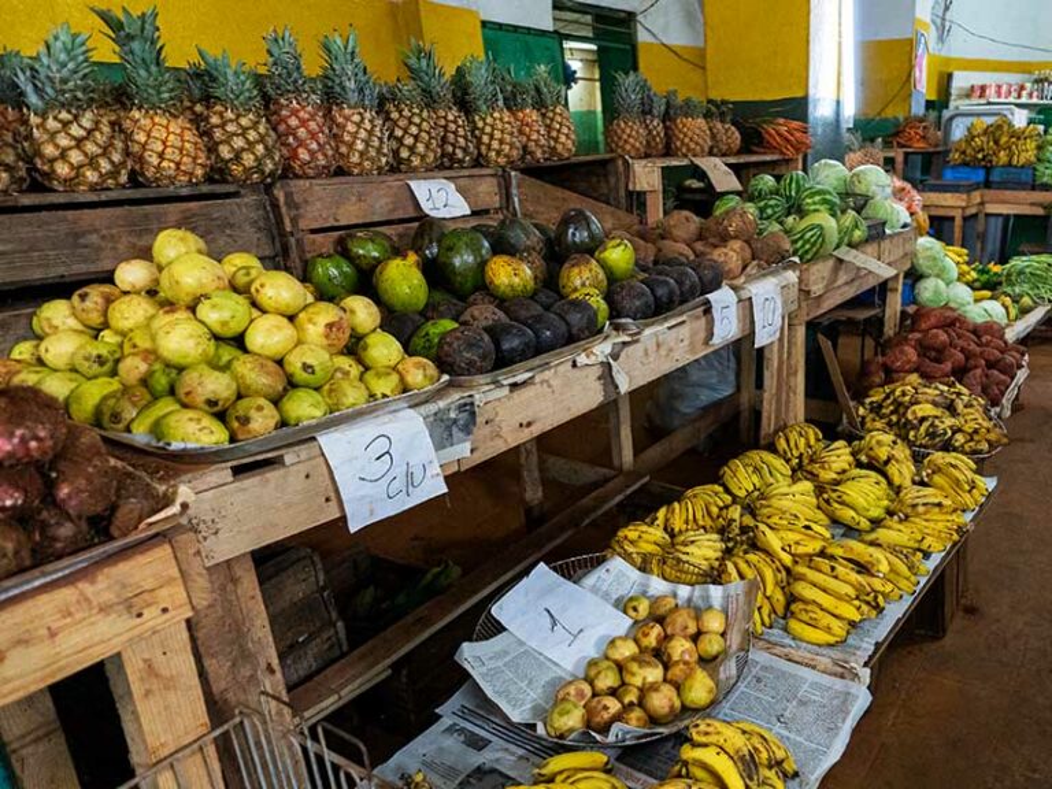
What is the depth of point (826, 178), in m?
5.047
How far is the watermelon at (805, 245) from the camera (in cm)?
339.5
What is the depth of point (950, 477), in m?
2.920
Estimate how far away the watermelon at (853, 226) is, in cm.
367.2
